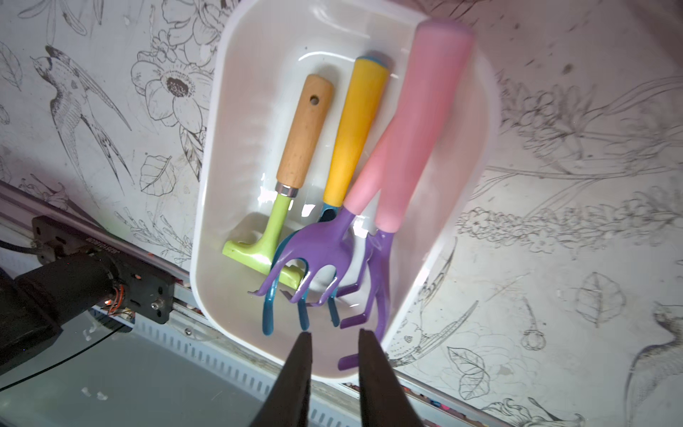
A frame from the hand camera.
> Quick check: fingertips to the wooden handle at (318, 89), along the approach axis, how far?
Roughly 131 millimeters.
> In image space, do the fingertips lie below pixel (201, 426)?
No.
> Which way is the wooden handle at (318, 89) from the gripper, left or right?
Left.
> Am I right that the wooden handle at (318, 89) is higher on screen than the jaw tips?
Yes.
